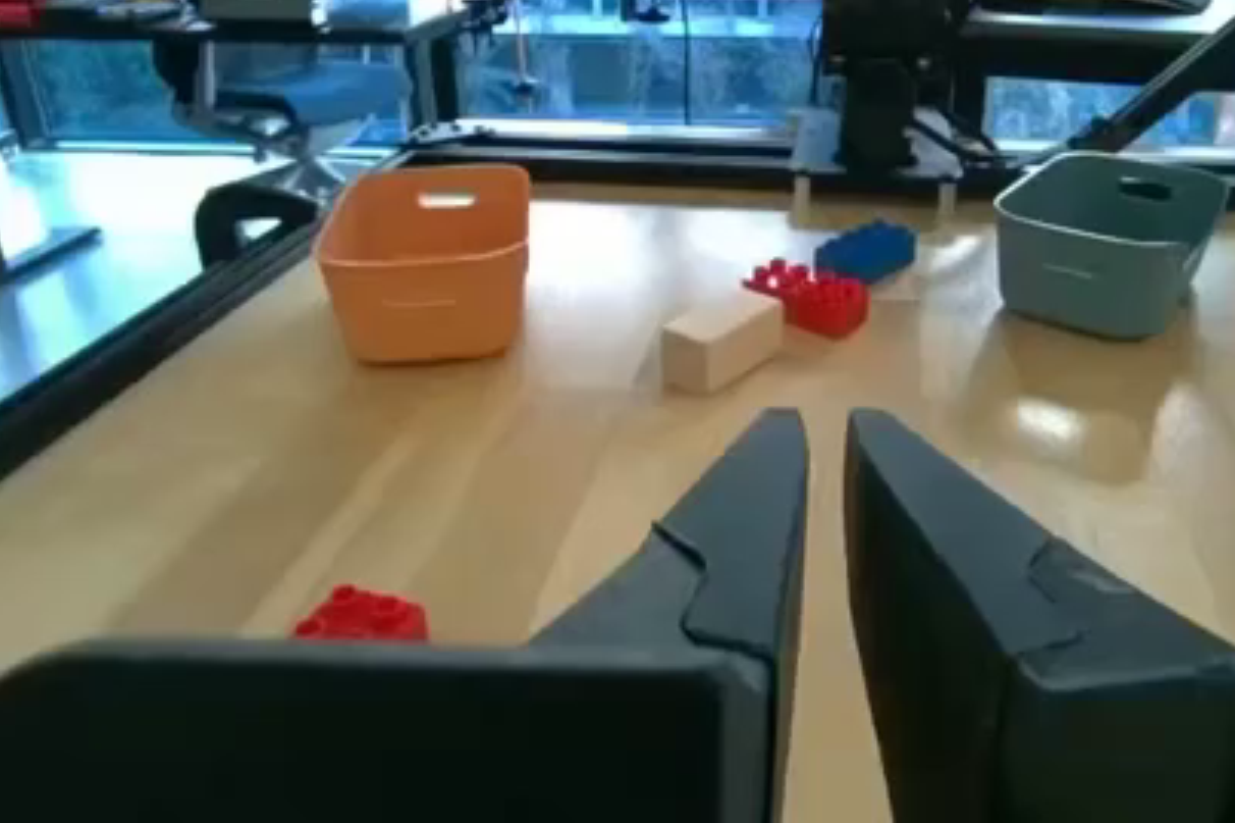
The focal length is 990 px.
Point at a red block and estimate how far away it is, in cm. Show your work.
Pixel: (362, 613)
Opposite edges: (317, 611), (424, 615)
Size in pixels = √((424 − 317)² + (615 − 611)²) = 107 px
Physical size ≈ 3.3 cm
Distance from the camera = focal length × physical size ÷ size in pixels = 990 × 3.3 ÷ 107 = 30.5 cm
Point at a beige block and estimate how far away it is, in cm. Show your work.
Pixel: (719, 338)
Opposite edges: (709, 307), (736, 379)
Size in pixels = √((736 − 709)² + (379 − 307)²) = 77 px
Physical size ≈ 3.8 cm
Distance from the camera = focal length × physical size ÷ size in pixels = 990 × 3.8 ÷ 77 = 48.9 cm
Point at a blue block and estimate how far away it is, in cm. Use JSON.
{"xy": [869, 252], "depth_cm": 60.7}
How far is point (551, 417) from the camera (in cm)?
45.6
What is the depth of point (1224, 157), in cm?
78.9
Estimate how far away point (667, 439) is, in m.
0.440
